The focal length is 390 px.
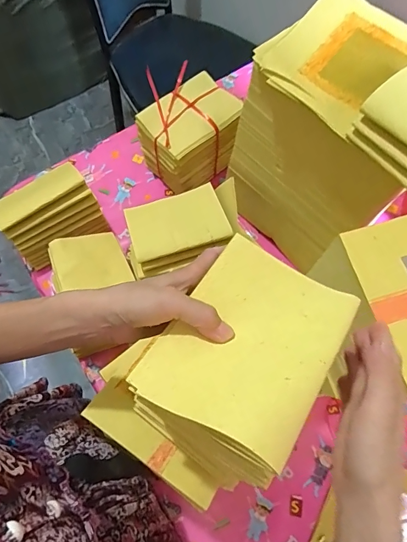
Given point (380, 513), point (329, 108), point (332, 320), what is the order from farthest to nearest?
point (329, 108)
point (332, 320)
point (380, 513)

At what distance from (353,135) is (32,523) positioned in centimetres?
46.3

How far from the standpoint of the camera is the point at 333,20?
51.3 centimetres

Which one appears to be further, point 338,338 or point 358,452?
point 338,338

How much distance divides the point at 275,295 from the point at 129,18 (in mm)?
1362

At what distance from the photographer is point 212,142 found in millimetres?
703

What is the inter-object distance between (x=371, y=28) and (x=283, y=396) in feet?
1.57

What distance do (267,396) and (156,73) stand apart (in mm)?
1353

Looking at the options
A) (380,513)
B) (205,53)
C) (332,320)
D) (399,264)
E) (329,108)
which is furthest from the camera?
(205,53)

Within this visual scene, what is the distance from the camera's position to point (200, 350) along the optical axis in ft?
0.97

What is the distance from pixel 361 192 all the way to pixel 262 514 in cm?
47.9

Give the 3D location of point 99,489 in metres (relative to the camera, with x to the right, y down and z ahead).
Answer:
(-0.107, 0.224, 0.379)

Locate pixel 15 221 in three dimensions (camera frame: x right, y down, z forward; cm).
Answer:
(-30.6, -8.0, 61.7)

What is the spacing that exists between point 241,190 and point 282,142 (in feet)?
0.34

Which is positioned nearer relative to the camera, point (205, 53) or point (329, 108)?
point (329, 108)

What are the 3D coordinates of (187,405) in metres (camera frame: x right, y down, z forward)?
(-0.011, 0.092, 0.261)

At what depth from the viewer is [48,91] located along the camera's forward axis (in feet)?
5.69

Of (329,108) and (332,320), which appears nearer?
(332,320)

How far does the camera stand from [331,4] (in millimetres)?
511

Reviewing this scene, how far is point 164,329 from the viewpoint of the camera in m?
0.31

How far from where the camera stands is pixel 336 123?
1.498 ft

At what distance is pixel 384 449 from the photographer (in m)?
0.27

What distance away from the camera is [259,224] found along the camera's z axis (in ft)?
2.12
